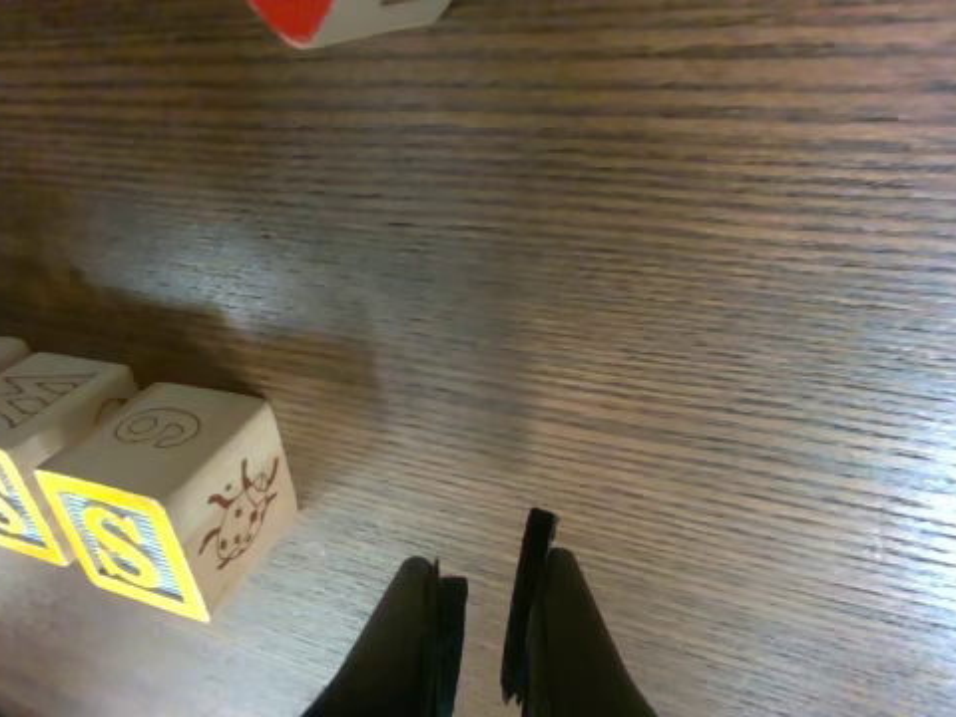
How wide do my fingers need to spread to hold the pale wooden block near x=170, y=496? Reply in plain English.
I'd say 4cm.
I want to know how far the pale wooden block near x=170, y=496 is from the camera. Reply in plain English.
Estimated at 10cm.
